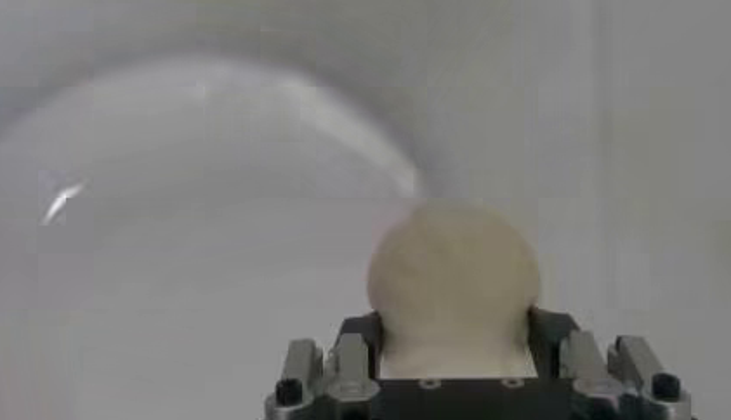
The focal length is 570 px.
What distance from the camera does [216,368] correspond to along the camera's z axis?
39.0 cm

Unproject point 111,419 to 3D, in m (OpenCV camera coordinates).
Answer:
(-0.154, 0.128, 0.372)

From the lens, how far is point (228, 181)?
15.41 inches

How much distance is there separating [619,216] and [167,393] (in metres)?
0.388

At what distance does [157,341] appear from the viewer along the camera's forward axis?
0.380 meters

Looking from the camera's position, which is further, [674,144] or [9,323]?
[674,144]

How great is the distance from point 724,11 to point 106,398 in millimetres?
636

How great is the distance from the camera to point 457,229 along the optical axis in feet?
0.770

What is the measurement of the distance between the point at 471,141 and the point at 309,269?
16.3 cm

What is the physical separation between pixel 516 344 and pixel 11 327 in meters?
0.289

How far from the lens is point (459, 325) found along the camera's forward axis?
22.6cm

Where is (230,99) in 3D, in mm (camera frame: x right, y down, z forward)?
(-86, -71, 379)

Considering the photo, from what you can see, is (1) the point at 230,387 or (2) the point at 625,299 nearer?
(1) the point at 230,387

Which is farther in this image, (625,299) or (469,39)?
(625,299)

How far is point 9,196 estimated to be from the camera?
34.1 centimetres

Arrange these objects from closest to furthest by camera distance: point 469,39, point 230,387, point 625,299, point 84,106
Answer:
1. point 84,106
2. point 230,387
3. point 469,39
4. point 625,299

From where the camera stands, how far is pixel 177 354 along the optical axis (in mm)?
384

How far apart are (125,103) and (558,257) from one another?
1.147 feet

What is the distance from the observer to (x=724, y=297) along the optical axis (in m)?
0.540

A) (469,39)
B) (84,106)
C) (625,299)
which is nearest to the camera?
(84,106)

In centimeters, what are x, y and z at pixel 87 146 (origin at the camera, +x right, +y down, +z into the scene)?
(-16.3, -3.8, 35.6)

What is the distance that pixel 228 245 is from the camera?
0.393 metres

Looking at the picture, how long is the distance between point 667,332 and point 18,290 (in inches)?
20.27
